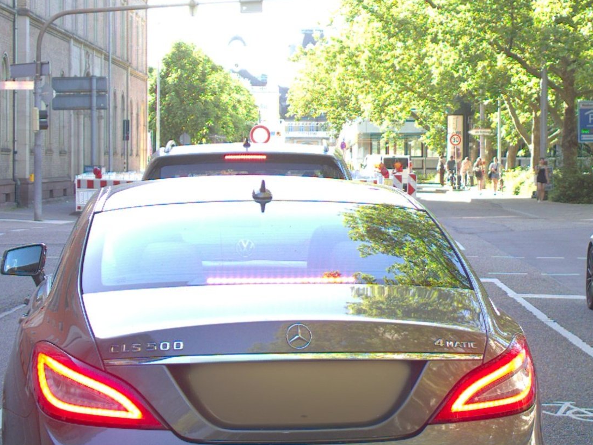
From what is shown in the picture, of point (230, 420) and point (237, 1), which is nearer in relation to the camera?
point (230, 420)

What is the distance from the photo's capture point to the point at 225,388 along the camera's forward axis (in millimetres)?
5668

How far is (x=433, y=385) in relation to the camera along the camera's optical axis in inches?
227

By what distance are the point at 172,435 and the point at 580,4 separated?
50.1 m

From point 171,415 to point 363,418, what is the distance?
59 centimetres

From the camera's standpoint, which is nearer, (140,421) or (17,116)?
(140,421)

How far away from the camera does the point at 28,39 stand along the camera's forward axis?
5603 centimetres

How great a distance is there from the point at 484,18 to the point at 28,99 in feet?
70.1

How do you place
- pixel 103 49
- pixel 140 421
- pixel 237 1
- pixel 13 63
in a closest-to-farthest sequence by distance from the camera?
pixel 140 421, pixel 237 1, pixel 13 63, pixel 103 49

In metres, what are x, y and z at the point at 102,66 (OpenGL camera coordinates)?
(-7.39, 5.89, -71.24)

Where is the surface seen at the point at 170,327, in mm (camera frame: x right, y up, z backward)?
(-383, -315, -5666)

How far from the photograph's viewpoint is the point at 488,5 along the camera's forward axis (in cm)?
6549

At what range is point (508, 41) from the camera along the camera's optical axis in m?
68.7

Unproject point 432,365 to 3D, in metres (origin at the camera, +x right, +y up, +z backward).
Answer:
(0.42, -0.44, -5.82)

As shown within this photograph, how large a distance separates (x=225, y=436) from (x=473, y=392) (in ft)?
2.59

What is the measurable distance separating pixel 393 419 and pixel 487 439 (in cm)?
31

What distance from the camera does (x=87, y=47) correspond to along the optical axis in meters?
66.8

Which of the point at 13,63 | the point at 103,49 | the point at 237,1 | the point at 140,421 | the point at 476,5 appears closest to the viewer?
the point at 140,421

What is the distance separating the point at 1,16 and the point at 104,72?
2061cm

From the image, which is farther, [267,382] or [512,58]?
[512,58]

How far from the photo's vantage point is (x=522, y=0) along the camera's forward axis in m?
65.2

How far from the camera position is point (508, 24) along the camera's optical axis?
225 feet

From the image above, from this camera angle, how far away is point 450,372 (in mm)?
5873
